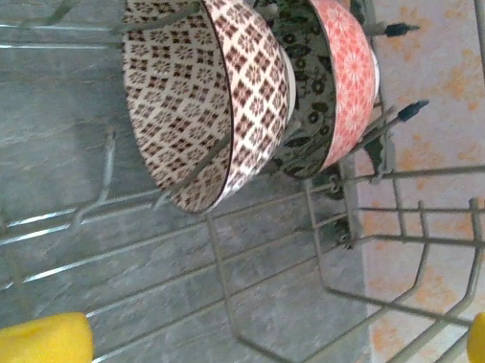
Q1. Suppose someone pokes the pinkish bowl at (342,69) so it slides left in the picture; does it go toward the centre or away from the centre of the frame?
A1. toward the centre

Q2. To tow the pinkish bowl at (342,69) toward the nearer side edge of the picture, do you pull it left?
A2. no

